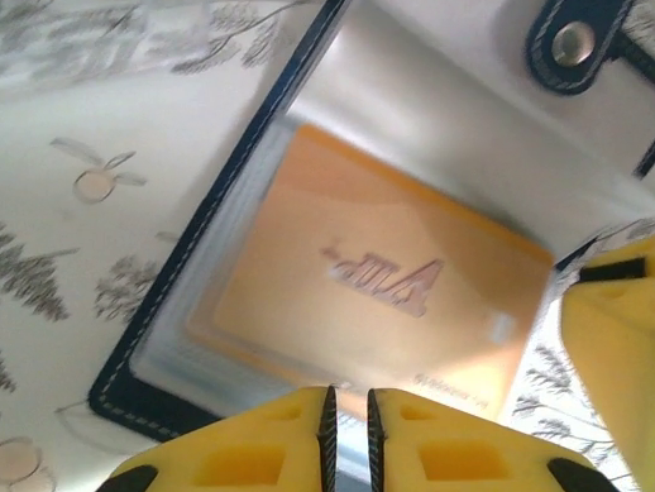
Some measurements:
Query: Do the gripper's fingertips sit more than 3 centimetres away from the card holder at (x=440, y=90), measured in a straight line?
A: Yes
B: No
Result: A
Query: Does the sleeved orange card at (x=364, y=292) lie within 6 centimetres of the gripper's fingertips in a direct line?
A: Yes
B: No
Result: A
